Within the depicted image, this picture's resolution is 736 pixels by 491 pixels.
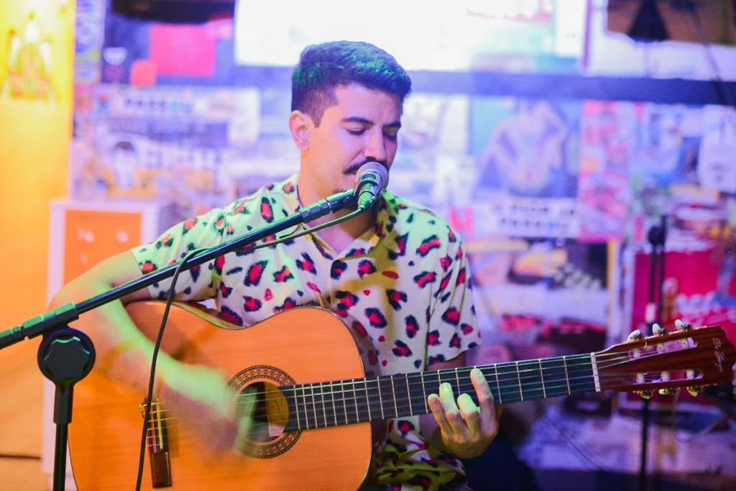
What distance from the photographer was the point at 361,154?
1.64m

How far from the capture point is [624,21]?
2576mm

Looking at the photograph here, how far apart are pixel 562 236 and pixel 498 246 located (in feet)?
0.78

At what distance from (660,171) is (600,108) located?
323 millimetres

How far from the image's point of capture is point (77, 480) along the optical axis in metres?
1.57

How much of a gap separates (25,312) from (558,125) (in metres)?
2.48

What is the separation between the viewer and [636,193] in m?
2.62

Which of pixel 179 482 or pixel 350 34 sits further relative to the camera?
pixel 350 34

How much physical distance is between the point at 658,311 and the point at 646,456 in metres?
0.56

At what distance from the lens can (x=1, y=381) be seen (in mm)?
3072

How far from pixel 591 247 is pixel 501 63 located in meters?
0.76

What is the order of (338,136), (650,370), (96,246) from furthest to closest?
(96,246)
(338,136)
(650,370)

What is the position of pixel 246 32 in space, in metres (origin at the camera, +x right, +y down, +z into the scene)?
(-0.45, -0.78, 2.61)

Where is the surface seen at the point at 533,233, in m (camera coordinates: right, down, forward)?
(0.62, -0.04, 2.65)

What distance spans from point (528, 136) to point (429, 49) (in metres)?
0.49

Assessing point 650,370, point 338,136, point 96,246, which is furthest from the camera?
point 96,246

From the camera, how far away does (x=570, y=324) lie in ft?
8.78

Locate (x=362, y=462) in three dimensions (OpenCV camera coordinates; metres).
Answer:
(-0.01, 0.46, 1.51)

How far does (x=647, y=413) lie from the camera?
2.45m

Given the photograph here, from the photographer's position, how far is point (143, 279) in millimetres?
1270

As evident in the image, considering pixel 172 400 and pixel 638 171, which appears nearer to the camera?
pixel 172 400

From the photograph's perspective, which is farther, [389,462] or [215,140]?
[215,140]

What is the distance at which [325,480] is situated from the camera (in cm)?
150
